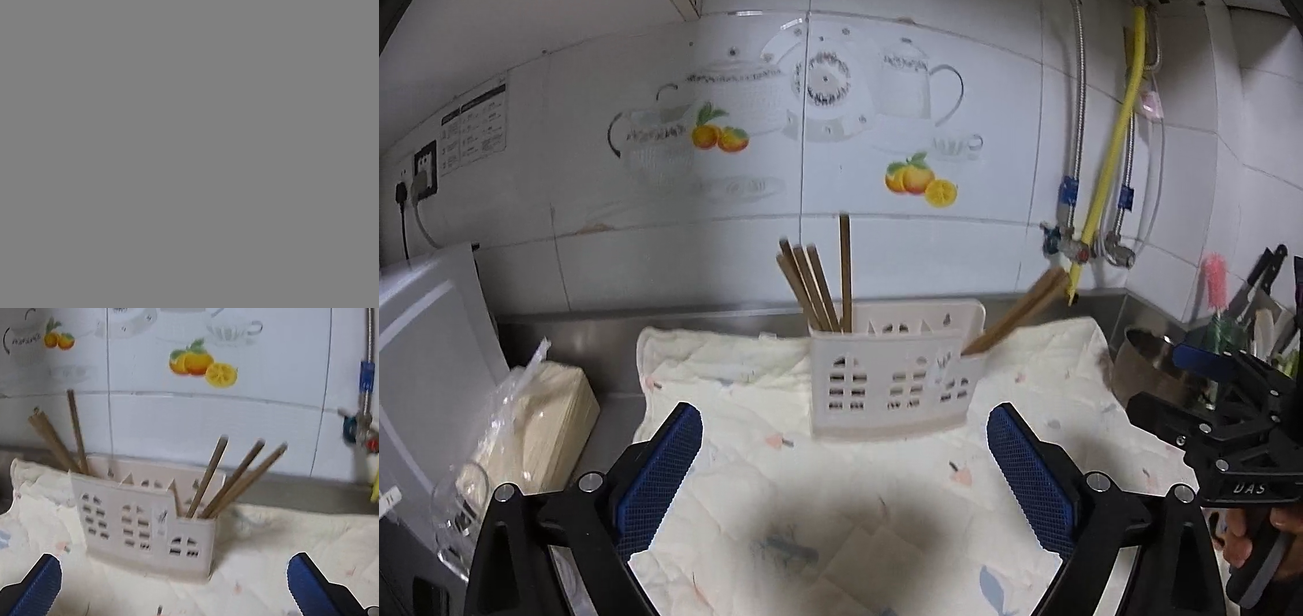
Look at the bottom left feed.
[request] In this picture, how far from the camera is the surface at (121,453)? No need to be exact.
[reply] I'd estimate 47 cm.
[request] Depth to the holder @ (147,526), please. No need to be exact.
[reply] Close to 33 cm.
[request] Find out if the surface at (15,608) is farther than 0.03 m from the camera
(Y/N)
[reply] Y
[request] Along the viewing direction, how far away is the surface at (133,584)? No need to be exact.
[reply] Estimated at 35 cm.
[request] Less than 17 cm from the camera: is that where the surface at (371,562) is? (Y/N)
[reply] N
